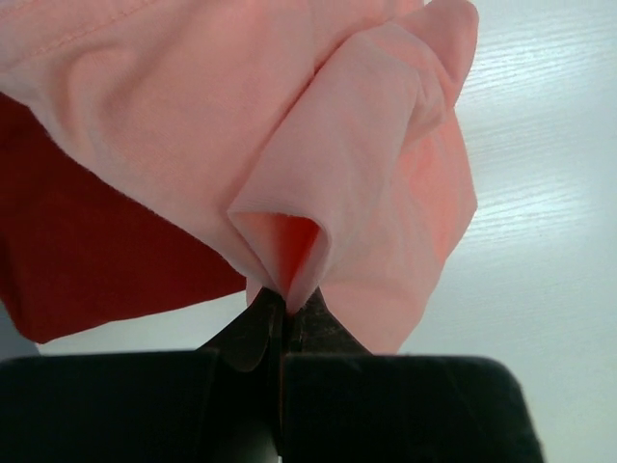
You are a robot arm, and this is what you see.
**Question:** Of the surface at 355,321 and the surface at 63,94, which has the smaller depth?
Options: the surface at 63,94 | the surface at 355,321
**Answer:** the surface at 63,94

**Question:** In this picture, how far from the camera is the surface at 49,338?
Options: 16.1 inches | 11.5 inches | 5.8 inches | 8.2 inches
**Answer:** 11.5 inches

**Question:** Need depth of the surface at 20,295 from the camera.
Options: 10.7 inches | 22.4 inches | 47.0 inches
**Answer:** 10.7 inches

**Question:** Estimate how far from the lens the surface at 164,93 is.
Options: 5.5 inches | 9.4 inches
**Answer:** 5.5 inches

